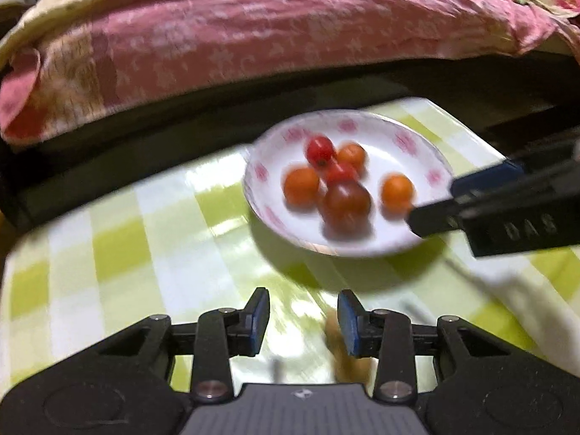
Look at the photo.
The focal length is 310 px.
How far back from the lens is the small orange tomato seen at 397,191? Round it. 25 cm
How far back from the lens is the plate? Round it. 31 cm
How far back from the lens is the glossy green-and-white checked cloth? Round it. 25 cm
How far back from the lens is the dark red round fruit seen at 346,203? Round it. 23 cm
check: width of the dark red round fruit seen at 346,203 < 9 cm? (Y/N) Y
